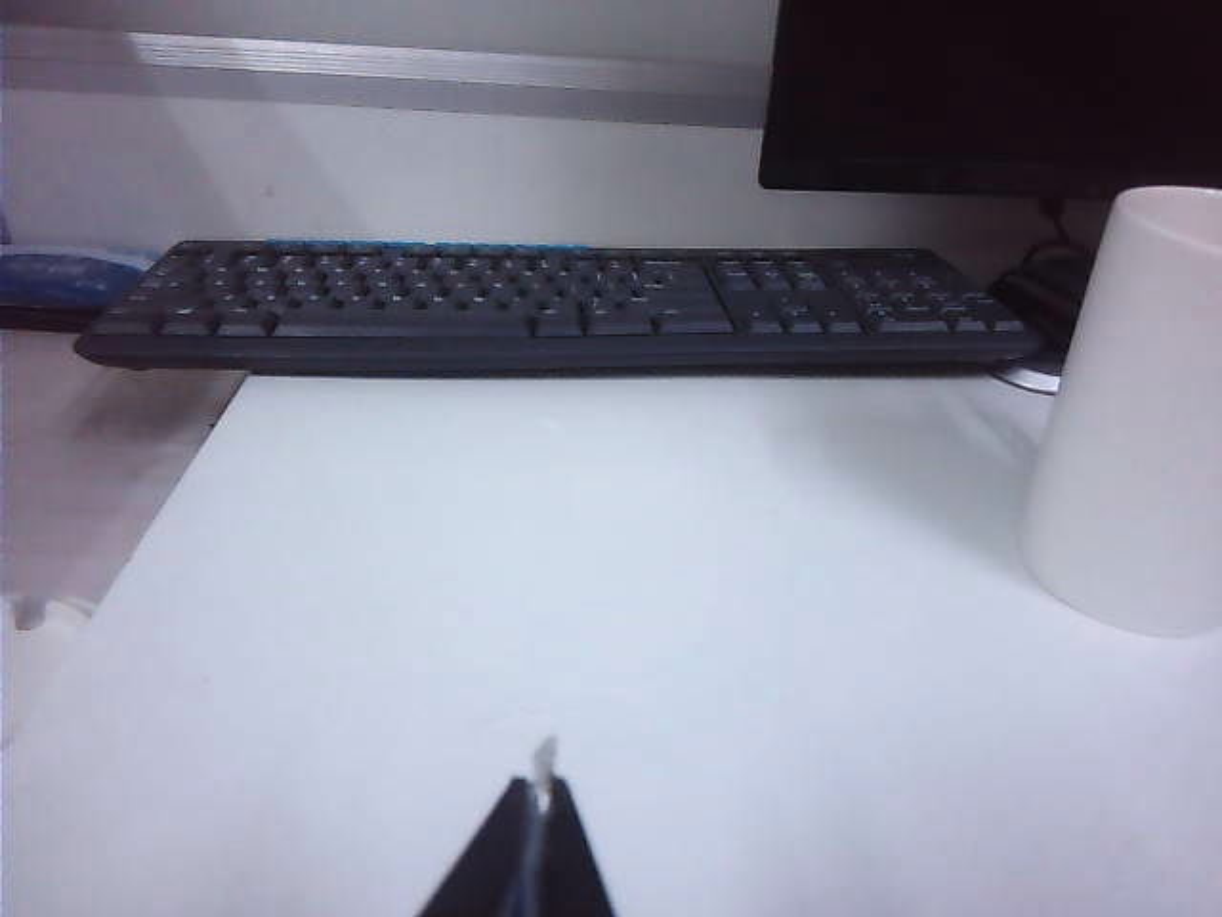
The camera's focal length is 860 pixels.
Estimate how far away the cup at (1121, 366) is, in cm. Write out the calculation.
Actual size ~ 13.3 cm
Edge pixels: (1121, 195), (1121, 625)
Apparent size = 625 - 195 = 430 px
Distance from the camera = focal length * actual size / apparent size = 860 * 13.3 / 430 = 26.6 cm
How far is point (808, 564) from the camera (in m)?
0.300
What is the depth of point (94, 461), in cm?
41.6
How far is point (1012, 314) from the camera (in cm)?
43.9
